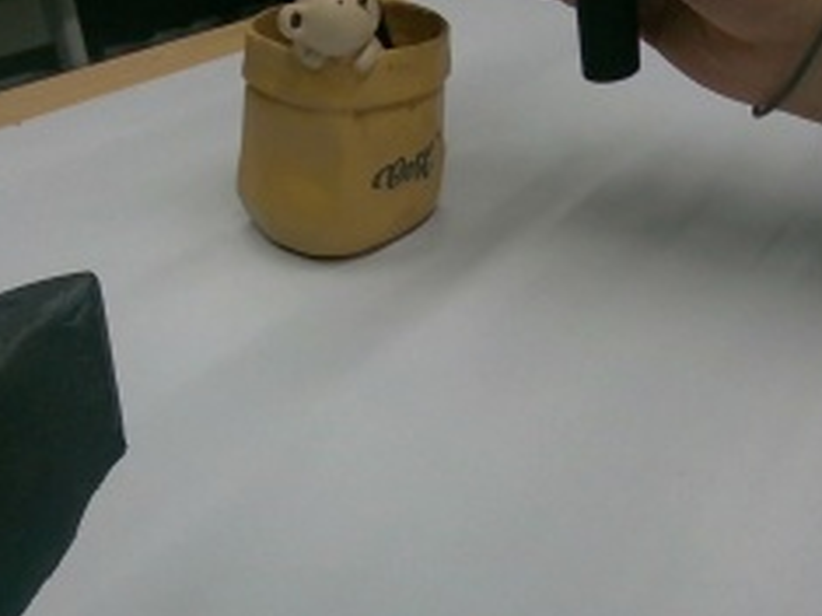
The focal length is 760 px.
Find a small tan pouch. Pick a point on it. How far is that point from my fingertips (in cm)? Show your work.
Where the fingertips would meet: at (495, 346), depth ≈ 11.2 cm
Small tan pouch: at (341, 131), depth ≈ 26.4 cm
Forward = object depth - fingertip depth = 26.4 - 11.2 = 15.2 cm
Right of the fingertips ≈ -4.0 cm
Down from the fingertips ≈ -7.2 cm
Straight-line distance = √(forward² + right² + down²) = √(15.2² + (-4.0)² + (-7.2)²) = 17.3 cm
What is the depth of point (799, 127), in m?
0.423
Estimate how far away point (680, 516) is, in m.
0.205
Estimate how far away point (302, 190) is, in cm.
27.8
